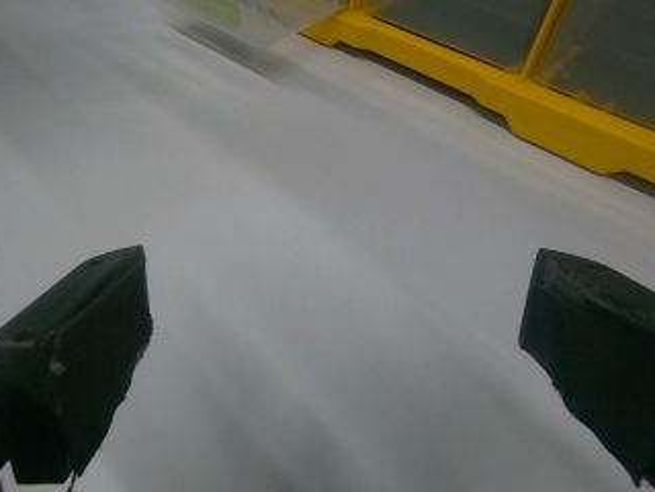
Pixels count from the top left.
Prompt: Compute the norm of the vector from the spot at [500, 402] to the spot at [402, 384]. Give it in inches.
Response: About 1.3 inches

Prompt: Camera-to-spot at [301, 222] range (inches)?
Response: About 8.1 inches

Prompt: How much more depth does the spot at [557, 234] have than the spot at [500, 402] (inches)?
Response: About 2.1 inches

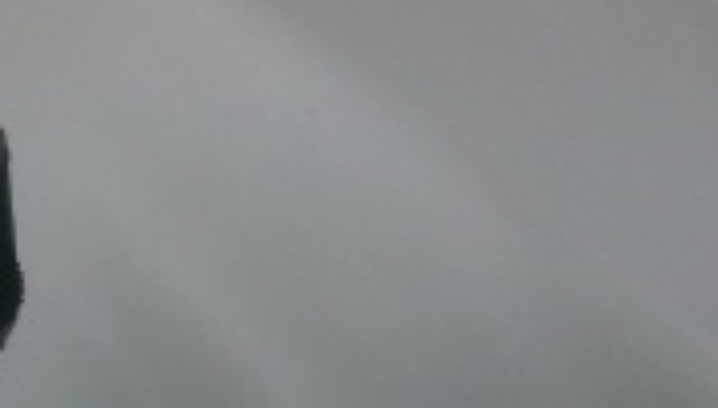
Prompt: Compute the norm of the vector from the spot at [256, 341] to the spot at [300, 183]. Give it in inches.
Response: About 1.5 inches

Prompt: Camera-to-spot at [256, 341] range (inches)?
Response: About 6.6 inches

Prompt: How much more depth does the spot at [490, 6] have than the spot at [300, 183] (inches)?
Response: About 1.5 inches

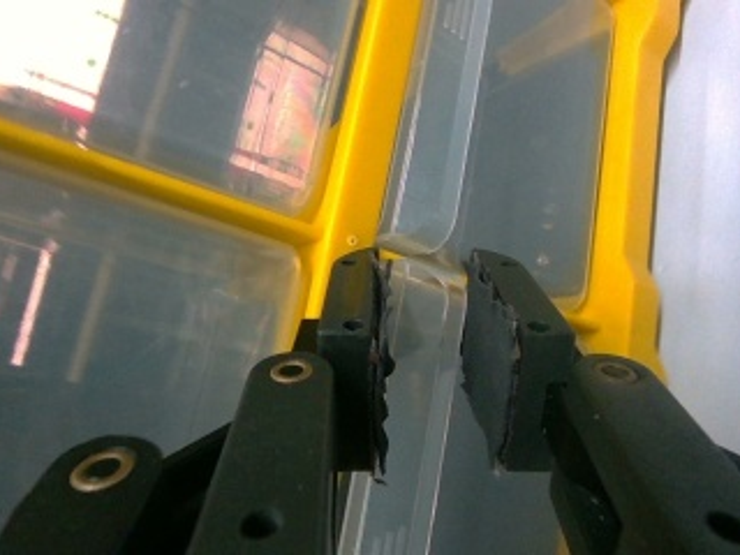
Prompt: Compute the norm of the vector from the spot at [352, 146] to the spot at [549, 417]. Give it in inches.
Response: About 2.8 inches

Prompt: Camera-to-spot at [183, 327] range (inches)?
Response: About 3.4 inches

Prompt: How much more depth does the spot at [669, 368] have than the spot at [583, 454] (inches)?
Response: About 3.7 inches

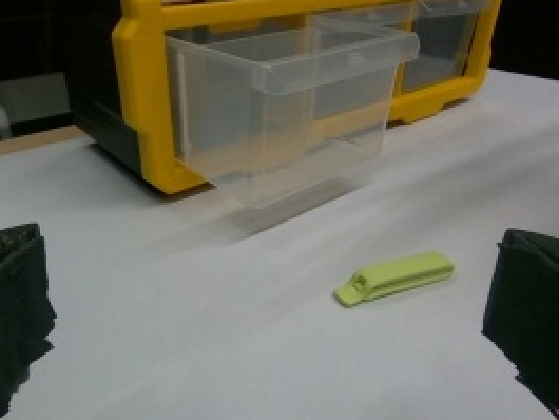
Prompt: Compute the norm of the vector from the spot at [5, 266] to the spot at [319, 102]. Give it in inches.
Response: About 8.1 inches

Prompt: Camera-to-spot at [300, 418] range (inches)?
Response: About 6.6 inches

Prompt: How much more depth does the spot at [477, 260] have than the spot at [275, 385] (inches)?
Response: About 3.2 inches

